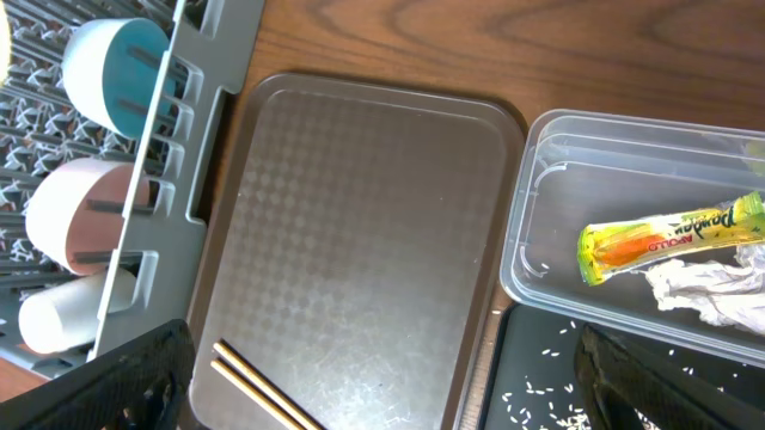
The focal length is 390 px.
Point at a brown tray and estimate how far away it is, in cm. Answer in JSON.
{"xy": [352, 256], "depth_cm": 39.4}
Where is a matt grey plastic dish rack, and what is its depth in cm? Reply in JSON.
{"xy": [210, 48], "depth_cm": 39.6}
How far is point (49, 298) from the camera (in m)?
0.355
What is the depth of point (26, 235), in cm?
48.6
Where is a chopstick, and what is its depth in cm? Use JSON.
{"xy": [275, 398], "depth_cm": 39.9}
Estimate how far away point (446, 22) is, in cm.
39.3
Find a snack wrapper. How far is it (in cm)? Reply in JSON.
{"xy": [623, 245], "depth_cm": 30.5}
